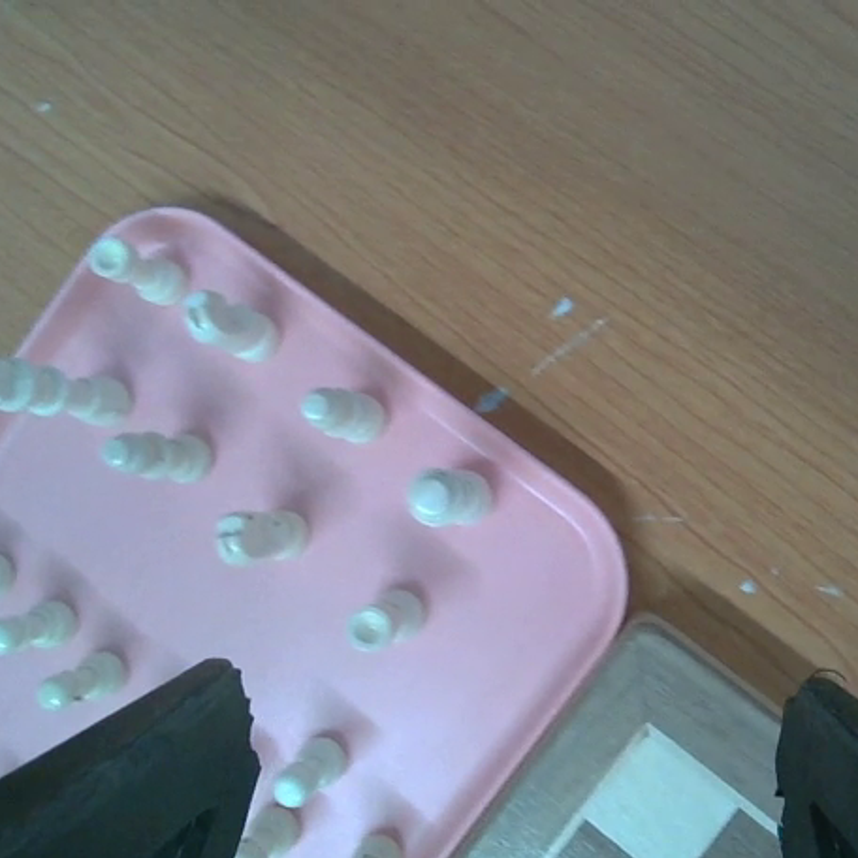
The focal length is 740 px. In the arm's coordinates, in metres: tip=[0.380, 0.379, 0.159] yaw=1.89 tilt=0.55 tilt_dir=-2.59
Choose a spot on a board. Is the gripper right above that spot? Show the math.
Board: pixel (653, 779)
Going straight down, the gripper lands at: (586, 595)
Gap right in the image: about 0.020 m
Gap up in the image: about -0.049 m
Image right, in the arm's axes = (cos(yaw), sin(yaw)) = (cos(1.89), sin(1.89)) = (-0.314, 0.949)
Image up, in the arm's axes = (-sin(yaw), cos(yaw)) = (-0.949, -0.314)
Move = gap right * image right + gap up * image up = 0.020 * (-0.314, 0.949) + (-0.049) * (-0.949, -0.314) = (0.040, 0.034) m
Target = tip + move = (0.380, 0.379) + (0.040, 0.034) = (0.420, 0.413) m
Distance to move = sqrt(0.040^2 + 0.034^2) = 0.052 m
Lined up (within 0.02 m)? 0.052 >= 0.02, so no
